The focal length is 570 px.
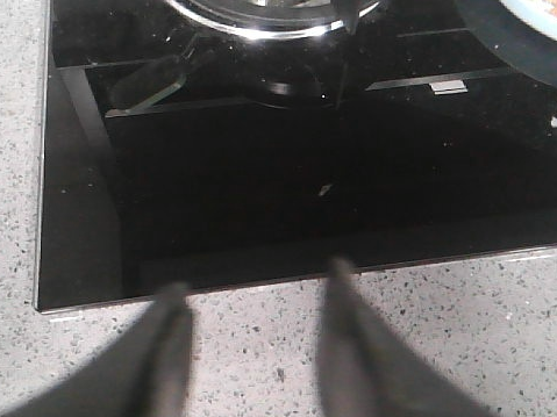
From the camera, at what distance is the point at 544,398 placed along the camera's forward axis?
0.262m

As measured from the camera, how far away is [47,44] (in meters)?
0.346

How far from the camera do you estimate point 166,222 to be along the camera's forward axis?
0.960 feet

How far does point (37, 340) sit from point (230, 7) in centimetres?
21.5

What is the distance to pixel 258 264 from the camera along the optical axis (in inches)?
11.19

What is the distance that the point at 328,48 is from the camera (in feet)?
1.155

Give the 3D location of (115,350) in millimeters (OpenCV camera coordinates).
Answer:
(-26, 23, 91)

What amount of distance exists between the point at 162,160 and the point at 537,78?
22.8cm

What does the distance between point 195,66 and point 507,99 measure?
18.5 centimetres

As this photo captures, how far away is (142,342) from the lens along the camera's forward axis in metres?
0.094

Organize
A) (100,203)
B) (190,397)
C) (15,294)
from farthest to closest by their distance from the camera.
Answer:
(100,203)
(15,294)
(190,397)

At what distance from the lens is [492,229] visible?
29.8cm

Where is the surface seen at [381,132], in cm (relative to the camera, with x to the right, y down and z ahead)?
(5.9, -4.3, 32.3)

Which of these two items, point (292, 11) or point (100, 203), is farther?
point (292, 11)

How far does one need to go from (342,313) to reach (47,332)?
0.203 metres

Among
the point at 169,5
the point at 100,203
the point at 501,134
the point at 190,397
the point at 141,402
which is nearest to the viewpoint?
the point at 141,402

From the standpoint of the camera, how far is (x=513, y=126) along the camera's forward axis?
12.94 inches

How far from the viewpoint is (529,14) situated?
34.6 centimetres

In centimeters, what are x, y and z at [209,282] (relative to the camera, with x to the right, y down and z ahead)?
(-3.4, 3.6, 27.9)

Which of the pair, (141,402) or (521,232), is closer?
(141,402)

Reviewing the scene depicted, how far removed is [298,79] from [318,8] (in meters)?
0.048
